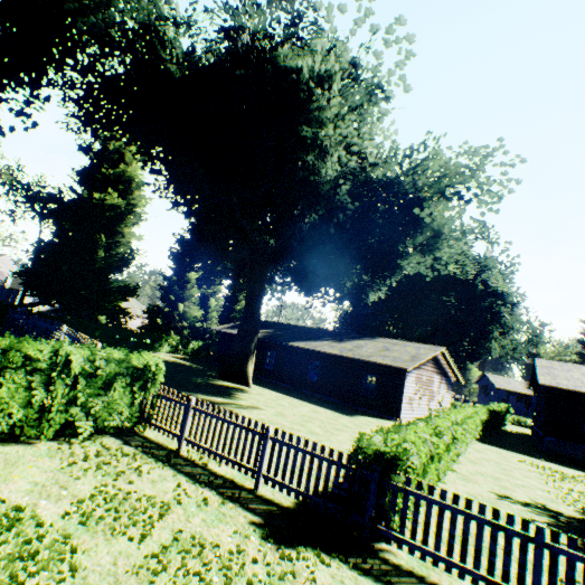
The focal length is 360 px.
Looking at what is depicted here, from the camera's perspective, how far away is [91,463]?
7332 mm

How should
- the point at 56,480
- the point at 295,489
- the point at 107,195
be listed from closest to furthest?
the point at 56,480 < the point at 295,489 < the point at 107,195

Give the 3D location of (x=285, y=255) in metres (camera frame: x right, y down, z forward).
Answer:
(-0.53, -2.63, 25.02)

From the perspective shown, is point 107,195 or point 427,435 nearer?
point 427,435

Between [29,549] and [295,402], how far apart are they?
19.5m

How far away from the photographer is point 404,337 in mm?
49522

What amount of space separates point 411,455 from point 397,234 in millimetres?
17866

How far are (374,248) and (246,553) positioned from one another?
22.7m

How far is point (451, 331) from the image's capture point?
5055 cm

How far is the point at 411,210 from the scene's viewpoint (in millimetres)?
22780

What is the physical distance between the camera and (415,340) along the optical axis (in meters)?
47.4

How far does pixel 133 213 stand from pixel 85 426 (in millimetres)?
35989

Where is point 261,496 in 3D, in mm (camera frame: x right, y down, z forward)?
(-701, 4377, 7879)

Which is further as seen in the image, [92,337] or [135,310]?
[135,310]

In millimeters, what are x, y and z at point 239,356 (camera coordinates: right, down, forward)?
(-3993, 4715, 26724)

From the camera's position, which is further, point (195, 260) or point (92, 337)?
point (92, 337)

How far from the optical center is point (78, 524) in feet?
17.4

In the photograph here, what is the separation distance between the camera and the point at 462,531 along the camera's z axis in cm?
630

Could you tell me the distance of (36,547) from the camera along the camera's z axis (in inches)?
180

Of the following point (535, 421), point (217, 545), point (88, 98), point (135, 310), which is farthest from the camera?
point (135, 310)

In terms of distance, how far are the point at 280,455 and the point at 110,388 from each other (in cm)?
517

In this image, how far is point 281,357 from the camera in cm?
3247

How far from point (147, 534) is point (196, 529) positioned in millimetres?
870
